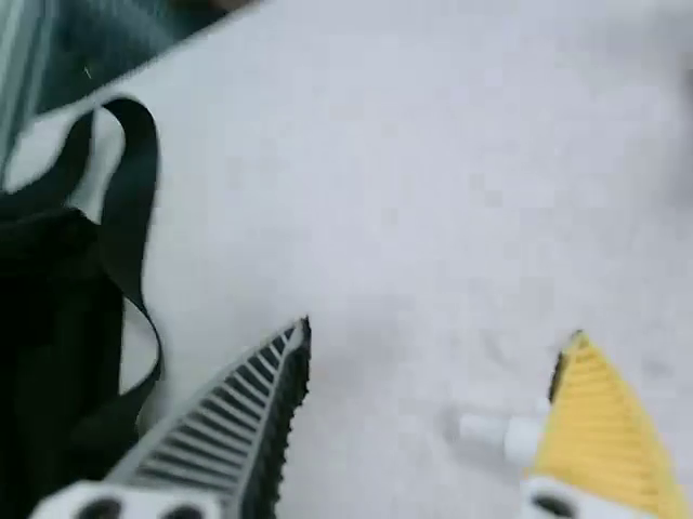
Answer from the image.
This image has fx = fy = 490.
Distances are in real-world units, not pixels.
I'd like to know the distance between pixel (416, 237) and pixel (443, 490).
Answer:
The distance is about 14.4 centimeters.
Pixel (290, 174) is how far from the camera?
Answer:
I'd estimate 36.9 centimeters.
For this photo, is pixel (413, 97) or pixel (443, 490) closer to the camera?
Answer:
Pixel (443, 490), by the look of it.
Estimate how far from the lens pixel (553, 191) is.
Answer:
Somewhere near 28.2 centimeters.
From the camera, how far is pixel (416, 237)?
Answer:
The depth is 30.9 centimeters.
Range to pixel (482, 474)?
Answer:
Estimated at 23.8 centimeters.
Let me know the depth of pixel (657, 106).
Answer:
27.2 centimeters, roughly.
